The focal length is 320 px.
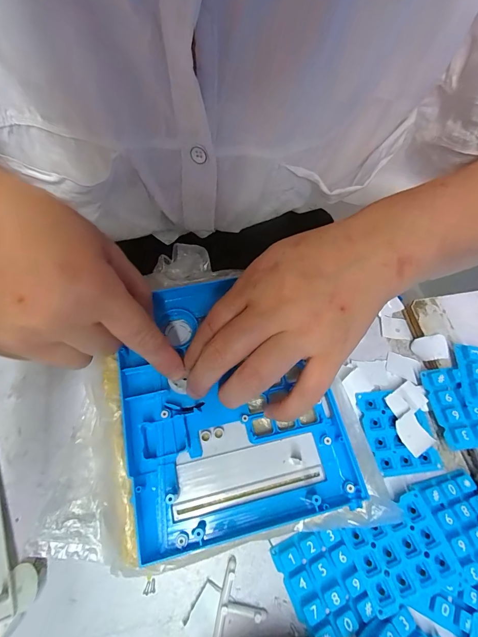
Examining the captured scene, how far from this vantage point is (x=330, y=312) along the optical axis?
0.589ft

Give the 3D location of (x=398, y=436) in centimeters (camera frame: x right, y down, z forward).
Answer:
(11.9, 8.8, 24.0)

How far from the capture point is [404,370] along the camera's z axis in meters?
0.27

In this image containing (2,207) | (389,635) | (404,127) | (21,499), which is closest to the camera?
(2,207)

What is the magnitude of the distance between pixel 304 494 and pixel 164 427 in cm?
9.6

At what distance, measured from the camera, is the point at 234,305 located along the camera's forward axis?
18.9cm

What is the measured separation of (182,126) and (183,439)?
195 millimetres

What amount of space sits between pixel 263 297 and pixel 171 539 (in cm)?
14.4

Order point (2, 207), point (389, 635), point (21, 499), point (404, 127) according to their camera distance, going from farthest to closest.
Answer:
1. point (404, 127)
2. point (21, 499)
3. point (389, 635)
4. point (2, 207)

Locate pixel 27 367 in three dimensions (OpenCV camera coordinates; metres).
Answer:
(-0.164, 0.038, 0.250)

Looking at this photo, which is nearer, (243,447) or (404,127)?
(243,447)

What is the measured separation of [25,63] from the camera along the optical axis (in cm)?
15.8

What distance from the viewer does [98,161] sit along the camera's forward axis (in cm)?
19.9

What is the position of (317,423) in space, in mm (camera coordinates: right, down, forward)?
(51, 69, 211)

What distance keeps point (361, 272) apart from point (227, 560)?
199 mm

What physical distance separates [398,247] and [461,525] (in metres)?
0.19

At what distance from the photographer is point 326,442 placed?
204 millimetres

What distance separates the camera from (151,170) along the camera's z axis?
0.682 feet

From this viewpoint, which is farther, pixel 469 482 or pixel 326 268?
pixel 469 482

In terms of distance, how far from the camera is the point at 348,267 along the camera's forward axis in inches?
7.29

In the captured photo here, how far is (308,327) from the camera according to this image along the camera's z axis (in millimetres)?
178

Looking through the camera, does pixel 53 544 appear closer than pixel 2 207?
No

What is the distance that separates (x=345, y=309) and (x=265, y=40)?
152mm
